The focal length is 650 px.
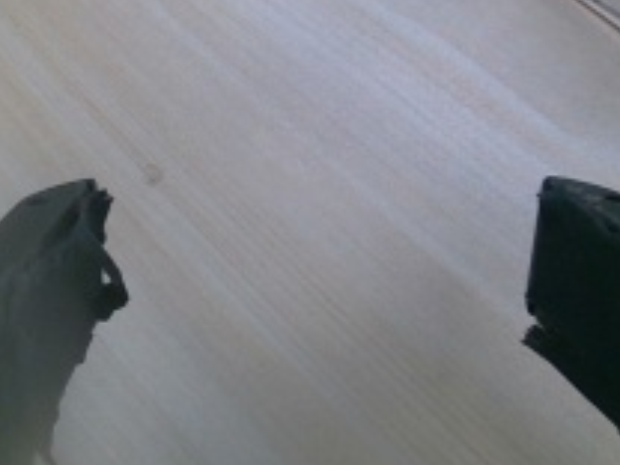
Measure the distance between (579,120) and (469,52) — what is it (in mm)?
32

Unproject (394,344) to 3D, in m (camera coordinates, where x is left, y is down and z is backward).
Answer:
(-0.021, 0.028, -0.166)

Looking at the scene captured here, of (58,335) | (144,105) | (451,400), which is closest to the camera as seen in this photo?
(58,335)

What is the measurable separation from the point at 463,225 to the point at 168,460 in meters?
0.098

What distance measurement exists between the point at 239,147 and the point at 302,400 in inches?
2.74

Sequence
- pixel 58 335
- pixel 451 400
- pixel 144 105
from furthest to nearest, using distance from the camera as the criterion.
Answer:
pixel 144 105
pixel 451 400
pixel 58 335

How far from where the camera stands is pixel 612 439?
15.6 centimetres

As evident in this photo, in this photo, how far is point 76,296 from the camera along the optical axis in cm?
8.6

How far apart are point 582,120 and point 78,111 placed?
0.461 feet

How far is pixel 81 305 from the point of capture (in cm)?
8.8

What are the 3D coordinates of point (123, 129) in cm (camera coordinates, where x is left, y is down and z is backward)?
(5.5, -3.0, -18.7)

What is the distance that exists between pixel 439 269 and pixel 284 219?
0.138 ft

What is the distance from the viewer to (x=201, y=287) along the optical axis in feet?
0.581

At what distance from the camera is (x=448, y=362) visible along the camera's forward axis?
164mm

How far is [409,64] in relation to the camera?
17.3 centimetres

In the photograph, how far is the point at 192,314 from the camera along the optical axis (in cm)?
17.7

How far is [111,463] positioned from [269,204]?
0.082 metres

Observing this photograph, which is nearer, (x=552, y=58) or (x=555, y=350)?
(x=555, y=350)

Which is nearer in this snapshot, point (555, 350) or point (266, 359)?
point (555, 350)

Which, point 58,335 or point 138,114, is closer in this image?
point 58,335

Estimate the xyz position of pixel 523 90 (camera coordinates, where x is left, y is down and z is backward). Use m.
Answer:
(-0.054, -0.036, -0.167)

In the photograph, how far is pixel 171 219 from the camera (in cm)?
18.1

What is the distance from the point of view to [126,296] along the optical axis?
175mm
